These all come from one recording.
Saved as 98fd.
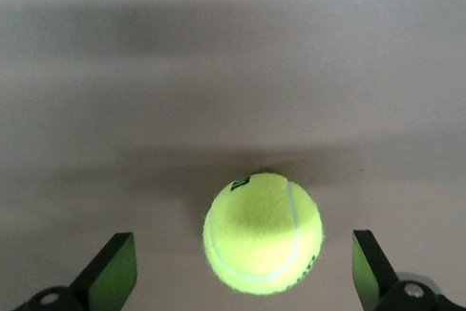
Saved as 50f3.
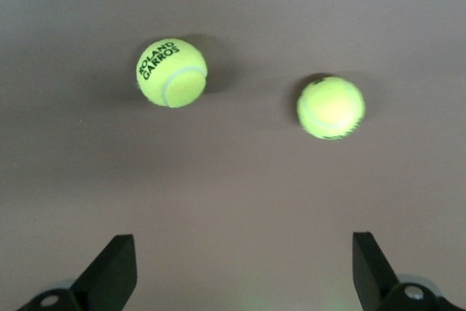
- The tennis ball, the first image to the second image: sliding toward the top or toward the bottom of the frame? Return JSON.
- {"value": "toward the top"}
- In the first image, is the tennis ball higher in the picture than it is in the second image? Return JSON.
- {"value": "no"}
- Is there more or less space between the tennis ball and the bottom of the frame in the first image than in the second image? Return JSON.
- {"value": "less"}
